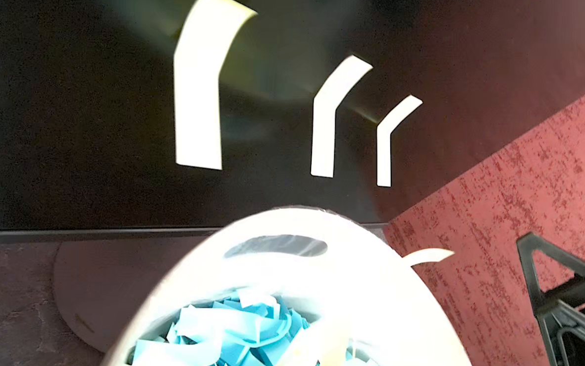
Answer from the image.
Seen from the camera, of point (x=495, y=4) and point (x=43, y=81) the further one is point (x=495, y=4).
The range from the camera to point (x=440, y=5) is 171 mm.
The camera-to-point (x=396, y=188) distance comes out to 391 mm.
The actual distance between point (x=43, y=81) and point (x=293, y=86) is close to 105 mm.
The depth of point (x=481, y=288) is 684 mm.
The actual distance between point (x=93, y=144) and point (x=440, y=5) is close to 188 mm.
